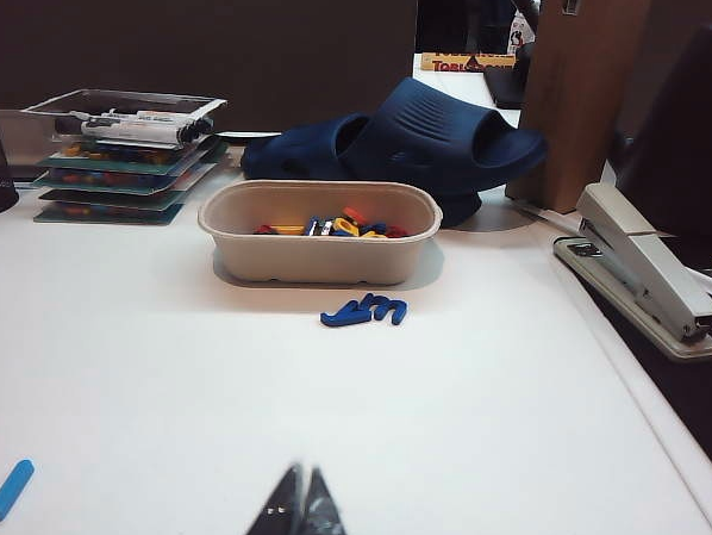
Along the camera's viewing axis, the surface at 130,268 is 44 centimeters out.
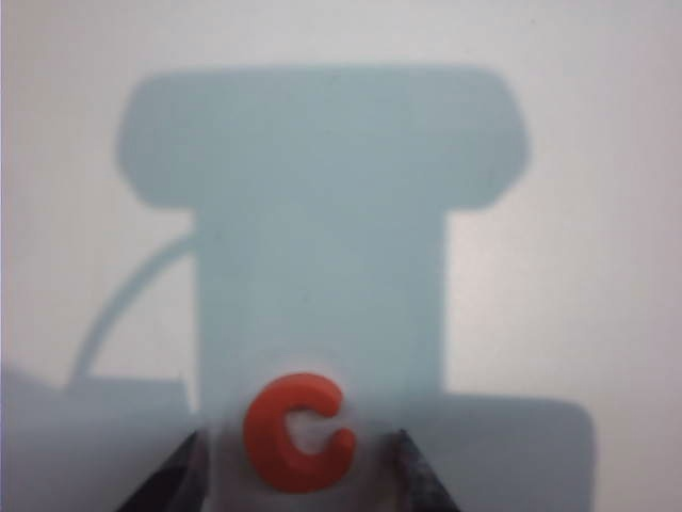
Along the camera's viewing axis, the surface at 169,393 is 10 centimeters out.
